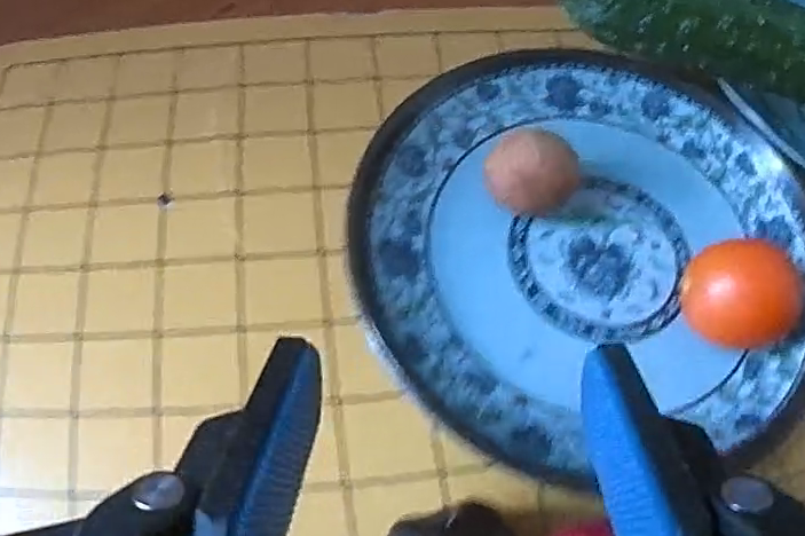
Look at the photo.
> After mirroring the image top-to-bottom, is the small brown fruit located at (530, 168) on the right or left side?
right
> If the robot exchanged the positions of the small brown fruit located at (530, 168) and the orange located at (741, 290), would the small brown fruit located at (530, 168) appear on the right or left of the orange located at (741, 290)?
right
